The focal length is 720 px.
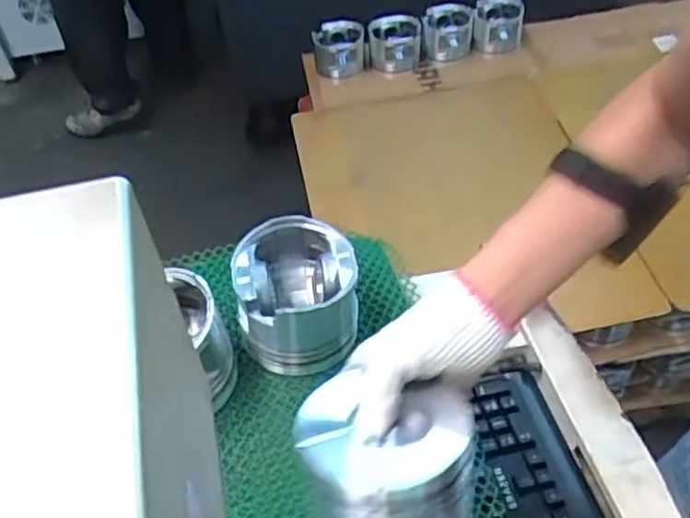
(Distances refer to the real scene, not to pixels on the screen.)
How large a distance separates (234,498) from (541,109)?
48.03 inches

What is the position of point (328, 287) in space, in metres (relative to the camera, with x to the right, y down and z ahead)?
(-0.015, 0.025, 0.649)

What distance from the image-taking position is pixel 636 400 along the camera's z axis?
139.4 centimetres

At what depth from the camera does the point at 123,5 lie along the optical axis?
214.4cm

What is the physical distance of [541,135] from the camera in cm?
159.5

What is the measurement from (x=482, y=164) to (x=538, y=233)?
1161mm

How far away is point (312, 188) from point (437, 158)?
301 millimetres

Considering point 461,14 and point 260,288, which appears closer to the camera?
point 260,288

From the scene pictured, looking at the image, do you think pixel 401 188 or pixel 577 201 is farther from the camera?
pixel 401 188

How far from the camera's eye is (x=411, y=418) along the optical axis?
1.613 feet

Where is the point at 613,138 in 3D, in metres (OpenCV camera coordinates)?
(0.174, -0.078, 0.466)

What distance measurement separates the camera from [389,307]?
0.719 metres

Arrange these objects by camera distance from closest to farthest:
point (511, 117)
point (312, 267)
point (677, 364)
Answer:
1. point (312, 267)
2. point (677, 364)
3. point (511, 117)

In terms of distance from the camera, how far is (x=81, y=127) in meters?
2.246

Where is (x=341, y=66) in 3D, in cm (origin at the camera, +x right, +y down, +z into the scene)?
(-0.8, -42.6, 159.5)

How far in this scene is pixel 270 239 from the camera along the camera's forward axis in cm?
66.8

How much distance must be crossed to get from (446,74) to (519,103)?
0.588 ft

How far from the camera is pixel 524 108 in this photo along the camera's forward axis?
1.560m

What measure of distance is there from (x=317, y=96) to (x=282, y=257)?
915mm

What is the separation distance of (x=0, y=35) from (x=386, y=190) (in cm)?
152.4

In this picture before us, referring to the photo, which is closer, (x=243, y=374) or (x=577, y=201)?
(x=577, y=201)

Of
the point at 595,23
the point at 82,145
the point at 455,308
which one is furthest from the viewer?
the point at 82,145

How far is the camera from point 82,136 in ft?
7.355
